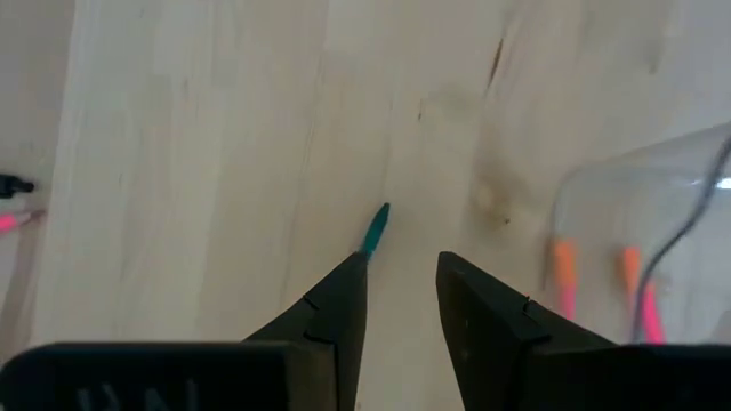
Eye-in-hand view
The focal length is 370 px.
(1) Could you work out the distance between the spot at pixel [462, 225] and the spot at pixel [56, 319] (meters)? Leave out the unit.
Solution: 0.244
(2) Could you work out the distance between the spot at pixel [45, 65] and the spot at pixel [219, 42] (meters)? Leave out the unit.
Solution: 0.100
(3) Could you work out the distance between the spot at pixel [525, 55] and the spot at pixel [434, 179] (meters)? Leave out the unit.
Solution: 0.088
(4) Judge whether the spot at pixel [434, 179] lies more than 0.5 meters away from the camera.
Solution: no
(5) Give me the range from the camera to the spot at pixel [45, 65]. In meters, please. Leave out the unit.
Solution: 0.208
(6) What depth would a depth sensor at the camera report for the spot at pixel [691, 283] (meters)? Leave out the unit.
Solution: 0.218
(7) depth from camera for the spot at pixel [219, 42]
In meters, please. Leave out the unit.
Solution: 0.208
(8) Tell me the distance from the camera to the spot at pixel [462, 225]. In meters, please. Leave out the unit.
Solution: 0.215
